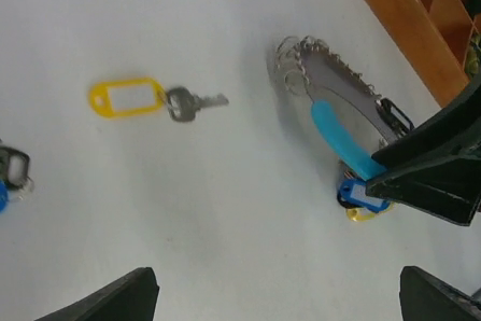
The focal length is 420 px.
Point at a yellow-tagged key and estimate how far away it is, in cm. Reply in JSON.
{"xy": [138, 96], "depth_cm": 27.2}
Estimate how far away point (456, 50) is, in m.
0.522
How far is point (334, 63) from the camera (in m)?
0.344
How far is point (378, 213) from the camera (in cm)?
43.0
